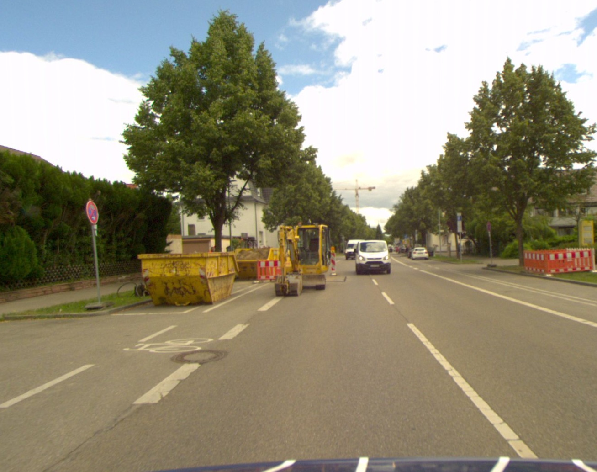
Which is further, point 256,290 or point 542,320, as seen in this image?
point 256,290

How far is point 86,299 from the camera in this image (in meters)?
15.6

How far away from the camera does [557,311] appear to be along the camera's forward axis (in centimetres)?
919

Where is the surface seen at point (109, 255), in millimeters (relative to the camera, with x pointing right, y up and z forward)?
(-8187, -897, 20301)

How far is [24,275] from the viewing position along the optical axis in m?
14.4

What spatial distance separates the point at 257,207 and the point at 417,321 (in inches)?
1781

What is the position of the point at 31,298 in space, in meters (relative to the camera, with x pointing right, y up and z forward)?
(-8.49, -2.08, 15.18)

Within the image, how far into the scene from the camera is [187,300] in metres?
12.3

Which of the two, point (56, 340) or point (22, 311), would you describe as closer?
point (56, 340)

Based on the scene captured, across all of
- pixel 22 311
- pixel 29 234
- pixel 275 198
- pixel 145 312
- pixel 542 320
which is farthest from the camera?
pixel 275 198

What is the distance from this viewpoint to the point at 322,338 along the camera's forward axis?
768 cm

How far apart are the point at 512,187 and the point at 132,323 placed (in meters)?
21.0

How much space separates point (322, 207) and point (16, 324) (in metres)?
39.3

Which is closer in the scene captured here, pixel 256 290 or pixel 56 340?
pixel 56 340

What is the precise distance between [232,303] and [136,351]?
5866 mm

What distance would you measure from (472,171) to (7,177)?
19241mm

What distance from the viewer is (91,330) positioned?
10036 millimetres

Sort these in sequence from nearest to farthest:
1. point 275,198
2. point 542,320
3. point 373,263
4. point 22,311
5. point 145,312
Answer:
point 542,320
point 145,312
point 22,311
point 373,263
point 275,198

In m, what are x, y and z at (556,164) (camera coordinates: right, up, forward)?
(12.83, 3.55, 18.88)

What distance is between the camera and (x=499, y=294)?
12.8 meters

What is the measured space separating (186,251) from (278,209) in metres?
13.4

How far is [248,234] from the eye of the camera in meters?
49.8

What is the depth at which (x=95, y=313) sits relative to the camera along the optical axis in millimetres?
11473
